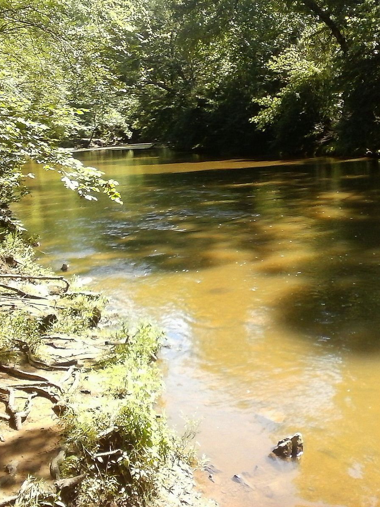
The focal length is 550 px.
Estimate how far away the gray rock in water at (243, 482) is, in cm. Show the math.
Edge pixels: (232, 477), (252, 487)
Actual span ≈ 15.7 cm
Span in the image = sqrt((252 - 232)^2 + (487 - 477)^2) = 22 px
Depth = focal length * actual span / span in the image = 550 * 15.7 / 22 = 392.5 cm
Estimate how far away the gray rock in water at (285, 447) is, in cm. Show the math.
Edge pixels: (272, 450), (303, 450)
Actual span ≈ 22.8 cm
Span in the image = 303 - 272 = 31 px
Depth = focal length * actual span / span in the image = 550 * 22.8 / 31 = 404.5 cm
